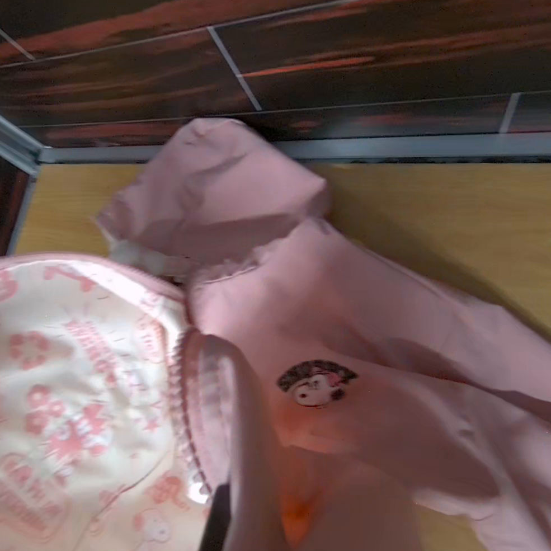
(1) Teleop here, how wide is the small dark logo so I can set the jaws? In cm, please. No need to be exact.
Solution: Around 4cm, I'd say.
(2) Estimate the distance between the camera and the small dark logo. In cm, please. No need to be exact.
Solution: 31cm.
